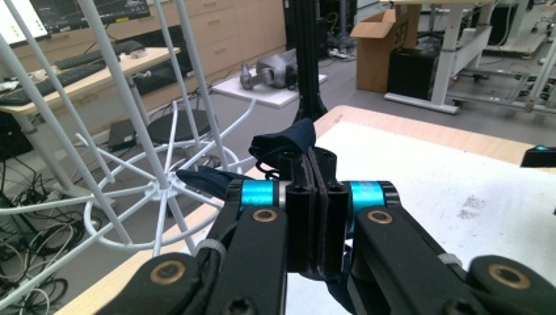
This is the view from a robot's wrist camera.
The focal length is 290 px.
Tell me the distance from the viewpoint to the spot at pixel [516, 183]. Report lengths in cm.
~43.5 centimeters.

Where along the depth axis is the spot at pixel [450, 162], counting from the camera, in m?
~0.493 meters.

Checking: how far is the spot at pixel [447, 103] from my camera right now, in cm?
~201.0 centimeters.

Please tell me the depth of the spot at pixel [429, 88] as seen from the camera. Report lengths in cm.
~200.0 centimeters.

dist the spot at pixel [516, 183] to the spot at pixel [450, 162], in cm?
~9.4 centimeters.

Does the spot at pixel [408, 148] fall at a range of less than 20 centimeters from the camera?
No.

